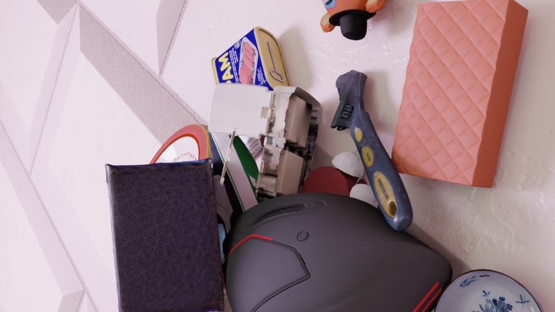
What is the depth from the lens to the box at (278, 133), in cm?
69.3
